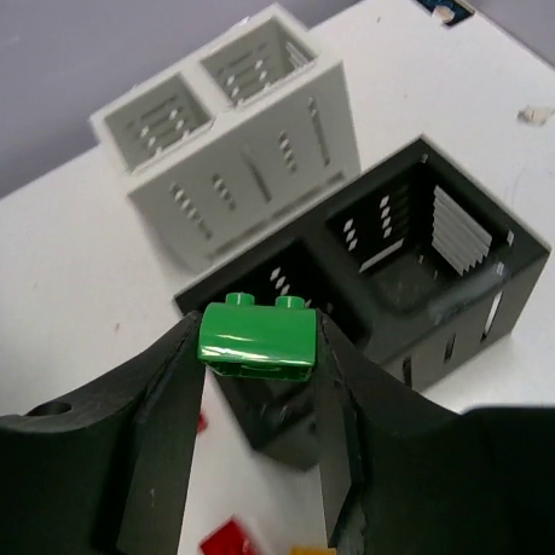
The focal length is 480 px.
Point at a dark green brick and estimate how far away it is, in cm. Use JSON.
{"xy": [255, 339], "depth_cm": 12.6}
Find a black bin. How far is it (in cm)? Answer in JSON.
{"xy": [425, 265], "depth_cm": 37.8}
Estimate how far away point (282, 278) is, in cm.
31.0
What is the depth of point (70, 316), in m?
0.470
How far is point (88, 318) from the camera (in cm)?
46.2
